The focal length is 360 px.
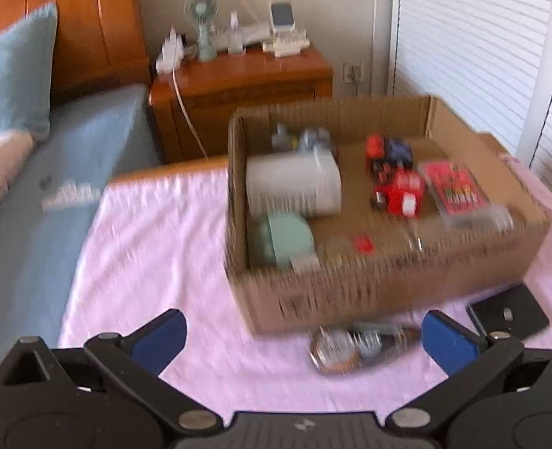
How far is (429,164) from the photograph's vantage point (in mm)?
356

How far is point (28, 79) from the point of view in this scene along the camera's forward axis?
2.378 feet

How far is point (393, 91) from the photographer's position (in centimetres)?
124.9

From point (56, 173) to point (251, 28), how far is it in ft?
2.398

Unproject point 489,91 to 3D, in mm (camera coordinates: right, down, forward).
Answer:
(499, -318, 709)

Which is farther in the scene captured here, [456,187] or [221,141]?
[221,141]

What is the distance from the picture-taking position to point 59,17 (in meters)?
0.792

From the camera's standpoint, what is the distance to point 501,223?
0.244 m

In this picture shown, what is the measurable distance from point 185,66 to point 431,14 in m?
0.732

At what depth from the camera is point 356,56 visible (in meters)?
1.225

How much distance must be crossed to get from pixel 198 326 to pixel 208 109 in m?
0.705

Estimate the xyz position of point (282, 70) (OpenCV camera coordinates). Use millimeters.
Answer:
(11, -386, 855)

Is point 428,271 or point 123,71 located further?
point 123,71

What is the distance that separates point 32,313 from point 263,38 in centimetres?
96.0

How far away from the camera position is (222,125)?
91.4 centimetres

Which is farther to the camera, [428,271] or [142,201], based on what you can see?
[142,201]

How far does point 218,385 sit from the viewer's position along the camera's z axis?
24.5 centimetres

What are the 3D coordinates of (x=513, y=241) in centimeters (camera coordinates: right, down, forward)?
(17.5, 1.3, 22.7)

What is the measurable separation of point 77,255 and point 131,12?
731 mm

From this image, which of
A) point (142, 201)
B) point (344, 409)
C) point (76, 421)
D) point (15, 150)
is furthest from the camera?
point (15, 150)

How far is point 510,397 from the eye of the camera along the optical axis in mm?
56

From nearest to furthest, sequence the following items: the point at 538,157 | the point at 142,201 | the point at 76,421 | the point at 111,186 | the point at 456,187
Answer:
the point at 76,421 < the point at 456,187 < the point at 142,201 < the point at 111,186 < the point at 538,157

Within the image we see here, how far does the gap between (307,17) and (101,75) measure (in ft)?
2.303
